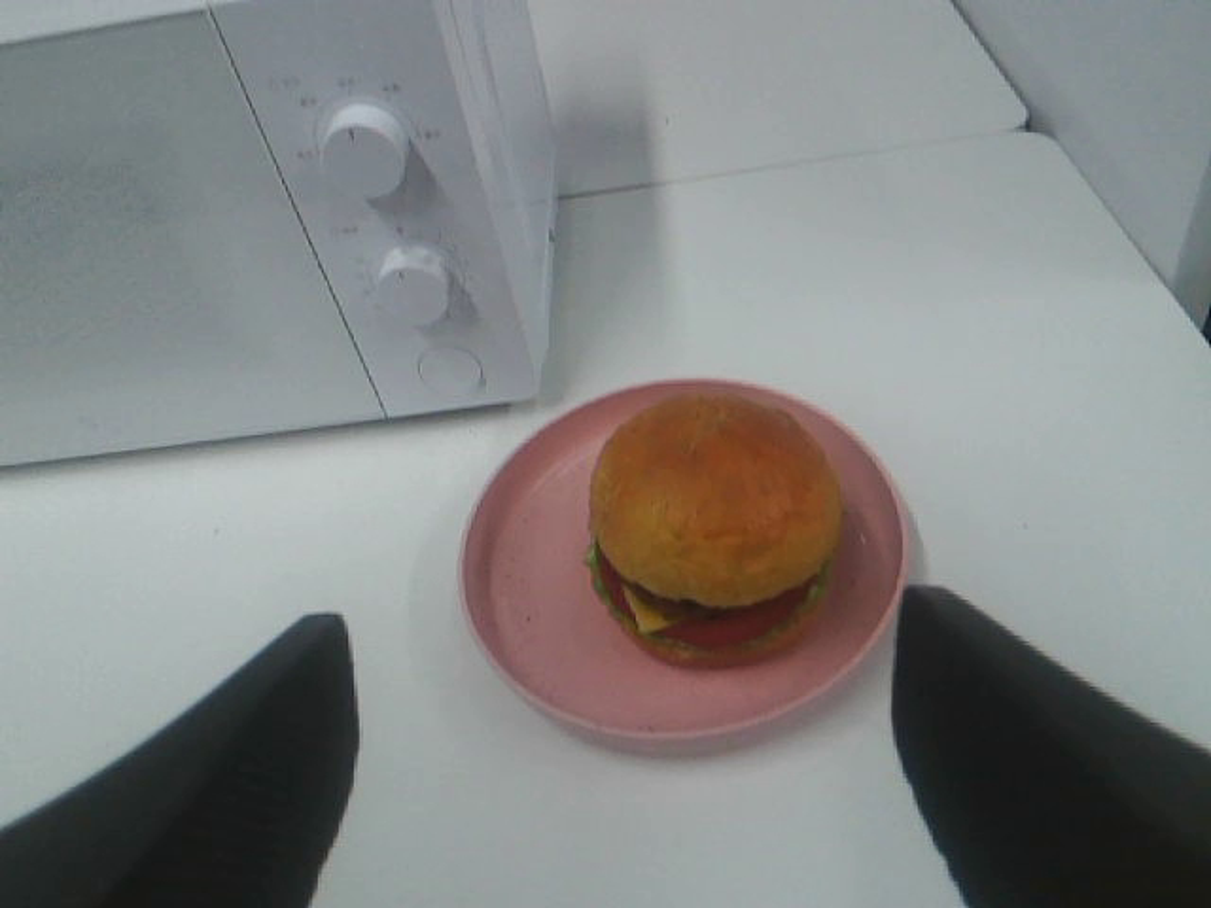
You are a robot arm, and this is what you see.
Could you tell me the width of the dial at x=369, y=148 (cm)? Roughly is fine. The dial at x=369, y=148 measures 4 centimetres across.
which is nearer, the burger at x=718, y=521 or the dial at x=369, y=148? Of the burger at x=718, y=521 and the dial at x=369, y=148, the camera is closer to the burger.
